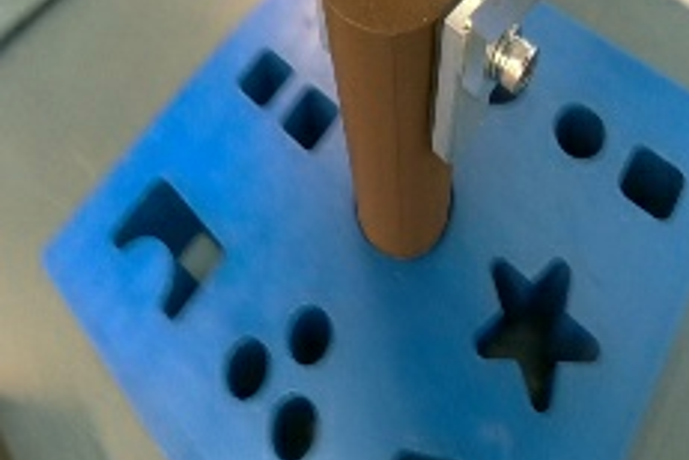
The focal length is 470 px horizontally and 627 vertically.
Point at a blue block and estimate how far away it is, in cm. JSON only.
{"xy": [225, 273], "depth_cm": 20.0}
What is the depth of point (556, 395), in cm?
16.8
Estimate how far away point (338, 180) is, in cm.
21.2
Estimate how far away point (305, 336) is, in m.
0.20
